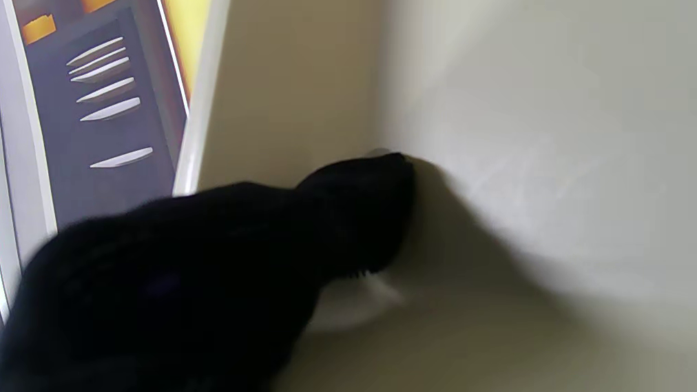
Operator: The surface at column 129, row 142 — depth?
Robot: 39.3 cm
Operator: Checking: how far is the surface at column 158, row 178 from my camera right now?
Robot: 38.8 cm
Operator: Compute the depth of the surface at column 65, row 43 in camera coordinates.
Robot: 39.2 cm
